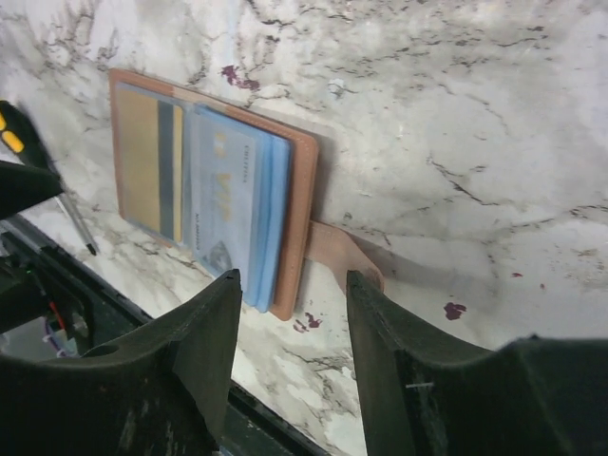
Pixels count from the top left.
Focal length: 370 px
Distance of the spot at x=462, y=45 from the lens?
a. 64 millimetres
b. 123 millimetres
b. 123 millimetres
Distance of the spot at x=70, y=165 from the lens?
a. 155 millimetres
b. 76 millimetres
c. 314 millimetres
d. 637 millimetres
c. 314 millimetres
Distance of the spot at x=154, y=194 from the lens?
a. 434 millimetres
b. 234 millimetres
b. 234 millimetres
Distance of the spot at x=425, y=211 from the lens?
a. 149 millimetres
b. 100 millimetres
a. 149 millimetres
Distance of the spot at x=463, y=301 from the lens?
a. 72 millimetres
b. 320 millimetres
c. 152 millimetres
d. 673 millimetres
c. 152 millimetres
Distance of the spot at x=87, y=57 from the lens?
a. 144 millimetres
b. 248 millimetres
b. 248 millimetres
